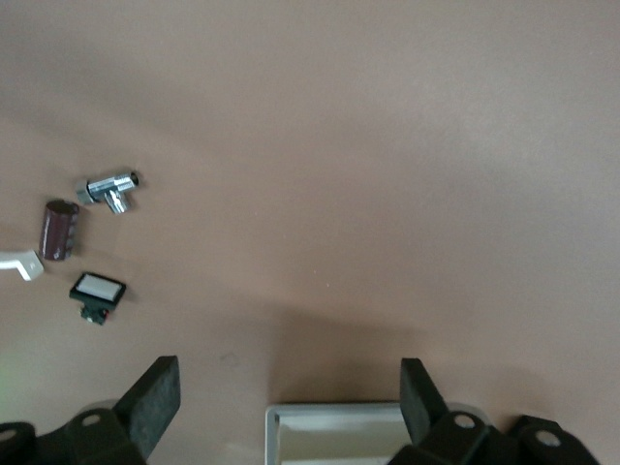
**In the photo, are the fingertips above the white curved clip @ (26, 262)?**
no

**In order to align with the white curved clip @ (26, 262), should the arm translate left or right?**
left

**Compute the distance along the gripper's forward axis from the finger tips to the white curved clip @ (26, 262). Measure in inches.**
approx. 9.7in

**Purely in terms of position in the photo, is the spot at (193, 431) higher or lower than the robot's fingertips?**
lower

